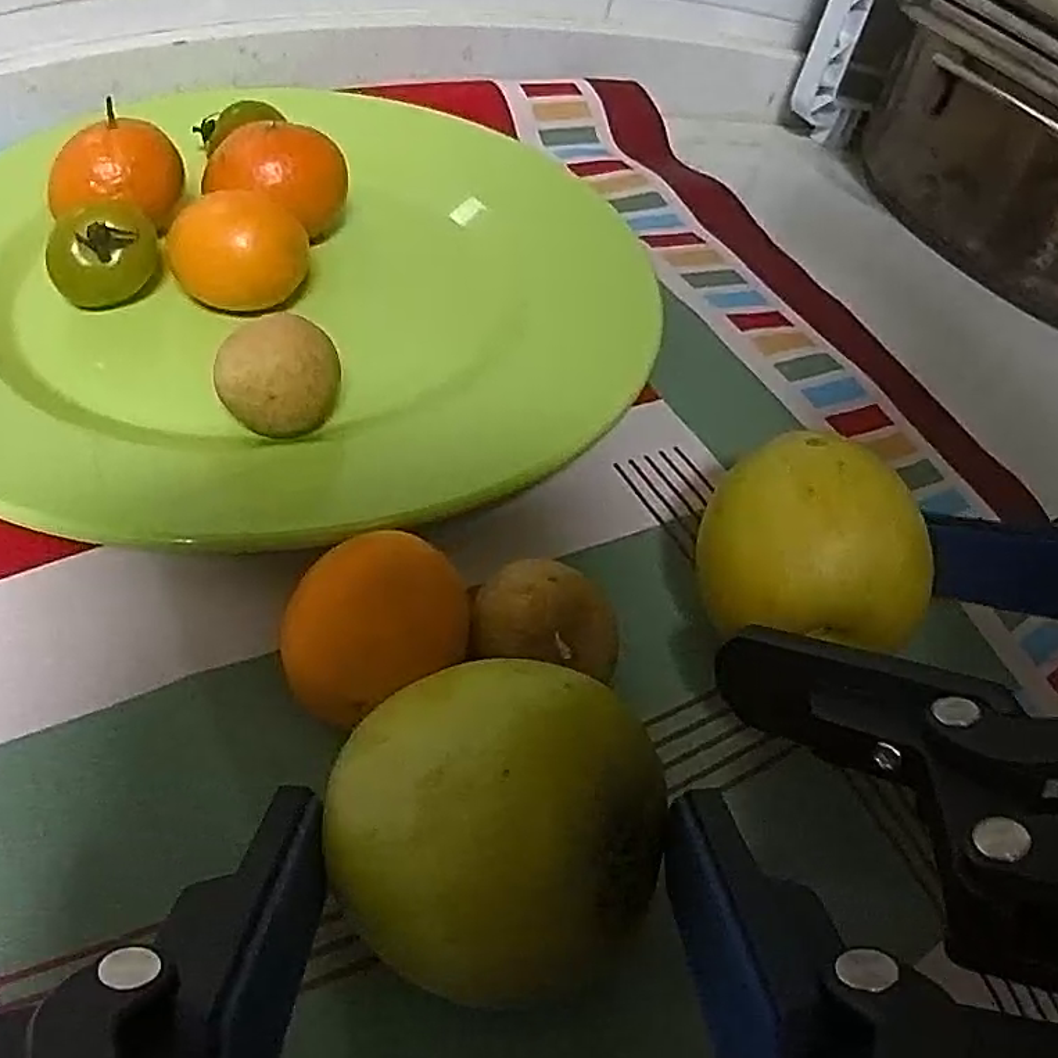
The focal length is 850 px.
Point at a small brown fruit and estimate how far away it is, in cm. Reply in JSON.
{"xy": [541, 609], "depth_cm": 14.6}
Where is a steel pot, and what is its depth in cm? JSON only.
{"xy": [1003, 158], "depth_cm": 29.5}
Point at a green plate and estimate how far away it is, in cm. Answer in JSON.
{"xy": [487, 302], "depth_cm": 22.6}
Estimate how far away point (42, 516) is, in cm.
14.2
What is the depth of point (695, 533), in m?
0.197
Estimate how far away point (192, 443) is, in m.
0.176
